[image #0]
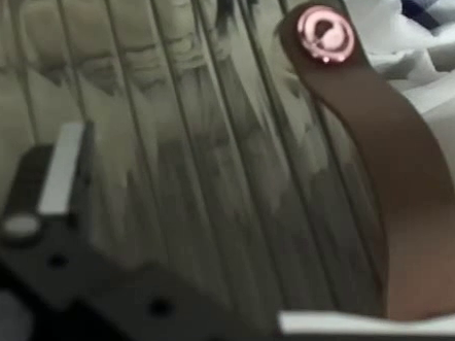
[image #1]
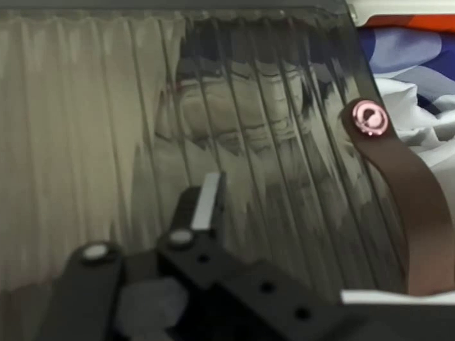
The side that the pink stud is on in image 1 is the right.
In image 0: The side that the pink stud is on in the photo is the right.
